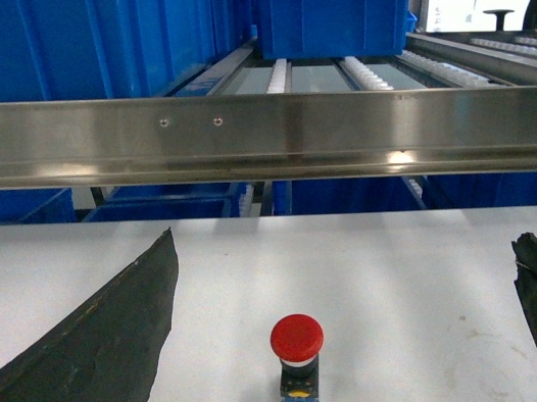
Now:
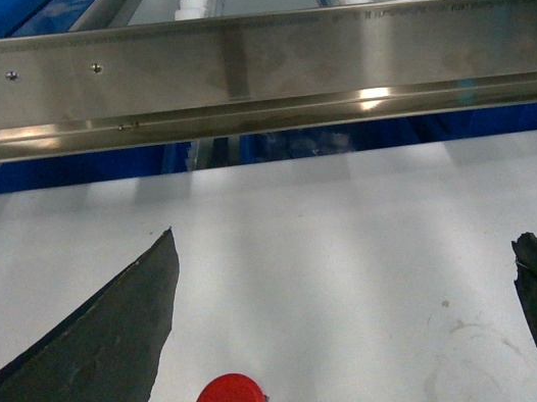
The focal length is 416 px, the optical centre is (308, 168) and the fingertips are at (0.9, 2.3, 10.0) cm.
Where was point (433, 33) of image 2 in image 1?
[454, 111]
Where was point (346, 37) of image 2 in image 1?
[384, 111]
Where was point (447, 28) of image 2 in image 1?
[467, 108]
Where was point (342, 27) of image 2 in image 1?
[379, 104]
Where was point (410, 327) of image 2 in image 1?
[433, 332]
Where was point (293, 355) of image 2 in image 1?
[337, 344]
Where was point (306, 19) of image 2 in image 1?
[352, 98]
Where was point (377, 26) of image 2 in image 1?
[406, 105]
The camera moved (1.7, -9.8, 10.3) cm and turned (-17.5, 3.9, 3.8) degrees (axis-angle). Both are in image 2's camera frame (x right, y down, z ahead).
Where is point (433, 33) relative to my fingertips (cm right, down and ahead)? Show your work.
In image 1: (454, 111)
Lens distortion: small
With the camera's turn undone = (454, 111) rotated by (17.5, -3.9, -3.8) degrees = (427, -35)
Disparity in y = -35 − 33 = -68 px
Pixels from centre = -35 − 168 = -203 px
Depth = (focal length × move down − pixels from centre × move ahead) ÷ disparity = (416 × (-9.8) − (-203) × 10.3) ÷ (-68) = (-4076.8 − (-2090.9)) ÷ (-68) = -1985.9 ÷ (-68) = 29.2 cm
Right of the camera = (x − centre x) × depth ÷ focal length = (433 − 308) × 29.2 ÷ 416 = 8.8 cm
Down from the camera = (y − centre y) × depth ÷ focal length = (33 − 168) × 29.2 ÷ 416 = -9.5 cm
From the fingertips = (right, down, depth) − fingertips = (8.8, -9.5, 29.2) − (0.9, 2.3, 10.0) = (7.9, -11.8, 19.2) cm
Between the fingers? no
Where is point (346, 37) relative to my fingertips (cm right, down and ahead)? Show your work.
In image 1: (384, 111)
Lens distortion: small
With the camera's turn undone = (384, 111) rotated by (17.5, -3.9, -3.8) degrees = (352, -32)
Disparity in y = -32 − 37 = -69 px
Pixels from centre = -32 − 168 = -200 px
Depth = (focal length × move down − pixels from centre × move ahead) ÷ disparity = (416 × (-9.8) − (-200) × 10.3) ÷ (-69) = (-4076.8 − (-2060)) ÷ (-69) = -2016.8 ÷ (-69) = 29.2 cm
Right of the camera = (x − centre x) × depth ÷ focal length = (346 − 308) × 29.2 ÷ 416 = 2.7 cm
Down from the camera = (y − centre y) × depth ÷ focal length = (37 − 168) × 29.2 ÷ 416 = -9.2 cm
From the fingertips = (right, down, depth) − fingertips = (2.7, -9.2, 29.2) − (0.9, 2.3, 10.0) = (1.8, -11.5, 19.2) cm
Between the fingers? no
